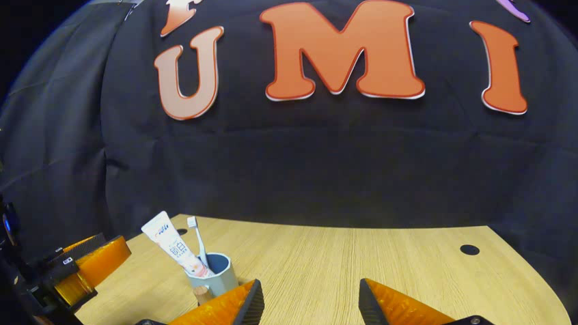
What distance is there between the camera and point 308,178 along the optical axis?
1.629ft

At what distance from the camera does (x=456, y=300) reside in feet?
0.65

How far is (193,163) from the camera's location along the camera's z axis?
57.7cm

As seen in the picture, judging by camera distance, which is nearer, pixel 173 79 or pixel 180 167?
pixel 173 79

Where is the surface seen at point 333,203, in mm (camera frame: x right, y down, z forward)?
(106, 108, 500)

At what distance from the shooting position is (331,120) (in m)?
0.44

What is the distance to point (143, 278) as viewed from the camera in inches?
12.42

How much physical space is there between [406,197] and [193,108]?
1.874 ft

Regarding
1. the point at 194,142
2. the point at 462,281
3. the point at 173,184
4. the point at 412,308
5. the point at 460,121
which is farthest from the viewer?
the point at 173,184

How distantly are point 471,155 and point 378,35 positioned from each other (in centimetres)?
34.9

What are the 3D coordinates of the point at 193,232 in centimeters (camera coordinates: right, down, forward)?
(-28.0, 21.6, 55.3)

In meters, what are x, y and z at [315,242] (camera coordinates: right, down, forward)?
(0.060, 0.205, 0.460)

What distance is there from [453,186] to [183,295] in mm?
617

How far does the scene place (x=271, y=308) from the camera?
0.849 ft

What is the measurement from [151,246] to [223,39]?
0.61m

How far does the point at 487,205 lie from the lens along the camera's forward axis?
0.38 m

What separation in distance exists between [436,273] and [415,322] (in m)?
0.33

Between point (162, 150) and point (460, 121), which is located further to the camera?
point (162, 150)

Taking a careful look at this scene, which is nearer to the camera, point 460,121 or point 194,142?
point 460,121

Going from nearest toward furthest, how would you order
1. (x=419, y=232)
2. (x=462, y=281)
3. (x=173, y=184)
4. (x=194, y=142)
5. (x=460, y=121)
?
1. (x=462, y=281)
2. (x=460, y=121)
3. (x=419, y=232)
4. (x=194, y=142)
5. (x=173, y=184)

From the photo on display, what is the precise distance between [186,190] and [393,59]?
26.37 inches

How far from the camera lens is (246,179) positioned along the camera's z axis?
547mm

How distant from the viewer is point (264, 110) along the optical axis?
0.47m
